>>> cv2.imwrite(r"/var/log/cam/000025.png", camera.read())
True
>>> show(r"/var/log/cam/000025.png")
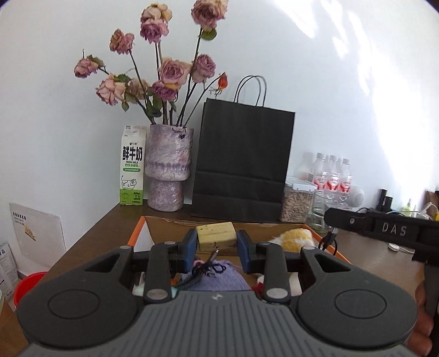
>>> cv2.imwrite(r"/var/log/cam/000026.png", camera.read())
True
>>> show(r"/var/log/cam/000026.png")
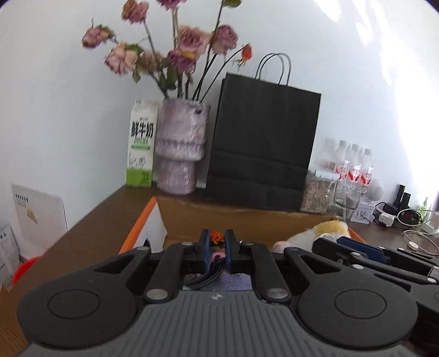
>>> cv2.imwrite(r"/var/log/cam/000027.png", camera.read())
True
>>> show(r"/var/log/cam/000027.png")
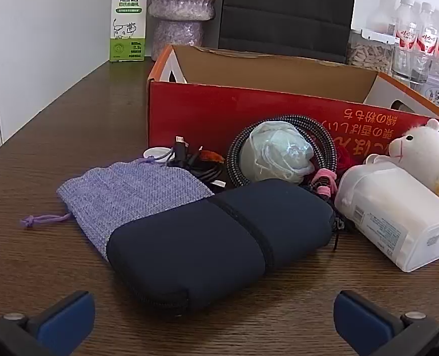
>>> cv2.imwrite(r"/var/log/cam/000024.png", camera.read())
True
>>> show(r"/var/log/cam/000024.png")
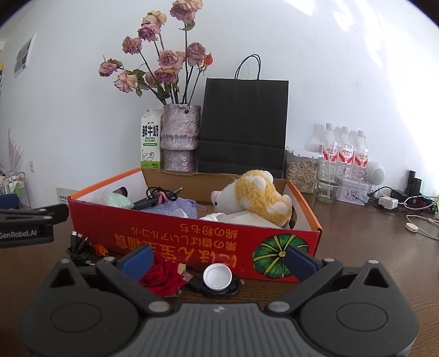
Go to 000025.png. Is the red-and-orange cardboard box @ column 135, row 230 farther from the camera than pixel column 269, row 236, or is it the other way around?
That's pixel column 269, row 236.
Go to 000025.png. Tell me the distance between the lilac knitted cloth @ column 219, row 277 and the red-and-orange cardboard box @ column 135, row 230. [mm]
I get 146 mm.
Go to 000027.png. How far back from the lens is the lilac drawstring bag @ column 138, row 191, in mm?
Around 267 mm.
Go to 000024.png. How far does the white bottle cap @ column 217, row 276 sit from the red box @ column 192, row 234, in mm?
My estimate is 53 mm.
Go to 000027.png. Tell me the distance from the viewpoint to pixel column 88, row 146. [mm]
It's roughly 363 mm from the lens.
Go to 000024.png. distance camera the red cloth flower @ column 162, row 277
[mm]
178 mm from the camera.
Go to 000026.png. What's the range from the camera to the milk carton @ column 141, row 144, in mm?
The milk carton @ column 141, row 144 sits about 506 mm away.
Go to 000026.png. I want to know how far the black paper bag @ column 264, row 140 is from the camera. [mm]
Depth: 491 mm.
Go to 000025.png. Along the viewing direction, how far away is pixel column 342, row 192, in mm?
About 648 mm.
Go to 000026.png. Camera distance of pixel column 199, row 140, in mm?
Somewhere near 496 mm.
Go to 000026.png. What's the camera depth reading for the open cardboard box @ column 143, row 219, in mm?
Somewhere near 241 mm.
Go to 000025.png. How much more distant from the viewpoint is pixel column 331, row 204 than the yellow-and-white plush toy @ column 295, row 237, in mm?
My estimate is 302 mm.
